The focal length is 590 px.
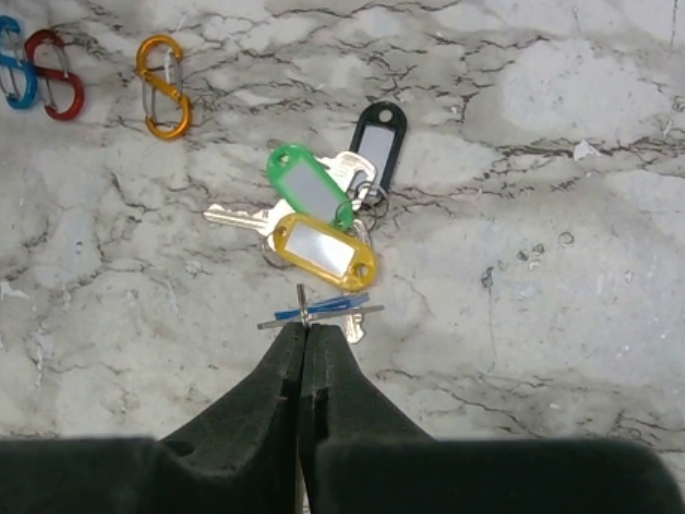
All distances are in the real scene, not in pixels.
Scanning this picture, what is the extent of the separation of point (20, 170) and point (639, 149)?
0.945 ft

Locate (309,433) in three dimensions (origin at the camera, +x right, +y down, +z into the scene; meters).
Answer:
(-0.005, 0.024, 0.080)

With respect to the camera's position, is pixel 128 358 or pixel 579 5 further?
pixel 128 358

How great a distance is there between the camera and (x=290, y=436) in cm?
8.2

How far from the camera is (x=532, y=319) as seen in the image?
244mm

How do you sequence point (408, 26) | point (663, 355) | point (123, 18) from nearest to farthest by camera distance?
point (663, 355) → point (408, 26) → point (123, 18)

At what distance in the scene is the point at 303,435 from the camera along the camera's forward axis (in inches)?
3.17

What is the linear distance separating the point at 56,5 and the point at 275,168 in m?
0.148

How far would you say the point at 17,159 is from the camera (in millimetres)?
294

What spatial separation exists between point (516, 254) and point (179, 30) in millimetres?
189

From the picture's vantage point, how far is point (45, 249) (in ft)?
0.942

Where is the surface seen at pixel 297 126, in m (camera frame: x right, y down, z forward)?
(-0.021, -0.059, 0.269)

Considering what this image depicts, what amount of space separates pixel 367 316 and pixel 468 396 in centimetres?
5.3

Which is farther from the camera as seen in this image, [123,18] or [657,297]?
[123,18]

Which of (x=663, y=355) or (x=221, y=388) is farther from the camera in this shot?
(x=221, y=388)

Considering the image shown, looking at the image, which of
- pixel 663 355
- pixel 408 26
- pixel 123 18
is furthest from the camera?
pixel 123 18

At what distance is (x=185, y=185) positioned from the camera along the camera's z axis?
276 mm

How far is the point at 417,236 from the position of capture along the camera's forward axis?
10.04 inches

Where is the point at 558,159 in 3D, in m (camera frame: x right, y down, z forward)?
(0.090, -0.041, 0.247)

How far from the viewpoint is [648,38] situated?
24.4 cm

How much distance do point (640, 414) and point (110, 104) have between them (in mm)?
275

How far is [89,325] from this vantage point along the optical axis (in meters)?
0.280
